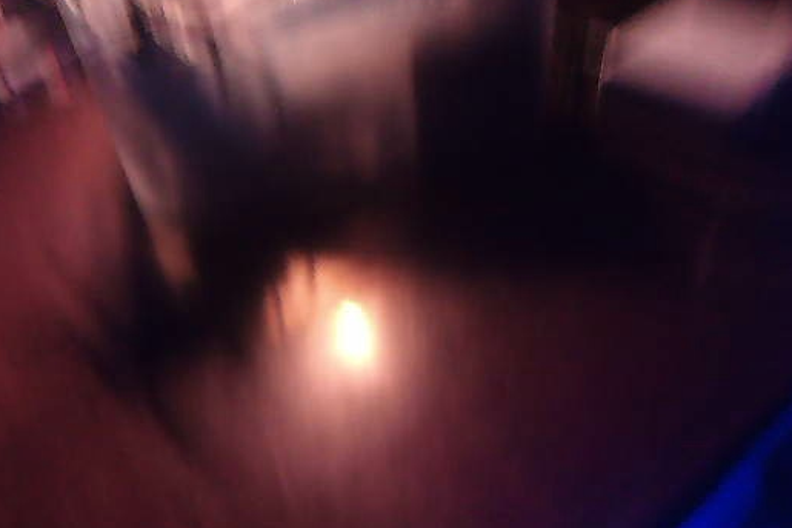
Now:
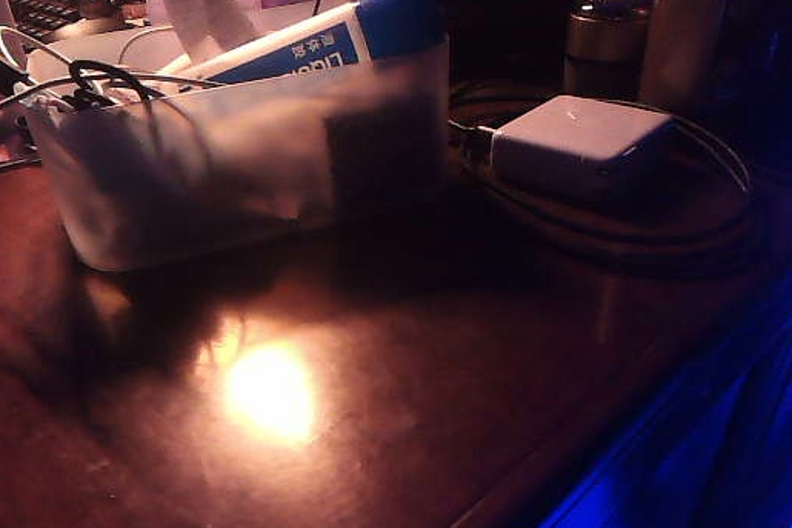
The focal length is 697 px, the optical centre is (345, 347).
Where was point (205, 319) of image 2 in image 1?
[277, 288]
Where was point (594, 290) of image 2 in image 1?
[723, 257]
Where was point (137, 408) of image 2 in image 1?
[207, 396]
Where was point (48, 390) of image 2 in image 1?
[115, 370]
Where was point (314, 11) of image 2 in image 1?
out of view
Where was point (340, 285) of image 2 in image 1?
[424, 248]
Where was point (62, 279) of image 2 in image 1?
[126, 237]
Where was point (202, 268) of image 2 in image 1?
[272, 225]
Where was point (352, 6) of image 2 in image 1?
out of view
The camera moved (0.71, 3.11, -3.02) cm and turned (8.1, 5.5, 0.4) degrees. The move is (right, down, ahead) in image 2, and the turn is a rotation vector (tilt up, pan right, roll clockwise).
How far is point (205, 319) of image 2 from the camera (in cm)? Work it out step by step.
Match in image 1: (277, 288)
Lens distortion: small
Without the rotation = (277, 288) rotated by (-8.1, -5.5, -0.4) degrees = (209, 387)
Parallax in y = 387 - 319 = 68 px
Pixels from centre = 387 - 347 = 40 px
Depth = (focal length × move down - pixels from centre × move ahead) / parallax = (697 × 3.11 - 40 × (-3.02)) / 68 = (2167.67 - (-120.8)) / 68 = 2288.47 / 68 = 33.7 cm
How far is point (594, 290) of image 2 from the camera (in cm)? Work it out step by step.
Match in image 1: (723, 257)
Lens distortion: small
Without the rotation = (723, 257) rotated by (-8.1, -5.5, -0.4) degrees = (638, 356)
Parallax in y = 356 - 290 = 66 px
Pixels from centre = 356 - 347 = 9 px
Depth = (focal length × move down - pixels from centre × move ahead) / parallax = (697 × 3.11 - 9 × (-3.02)) / 66 = (2167.67 - (-27.18)) / 66 = 2194.85 / 66 = 33.3 cm
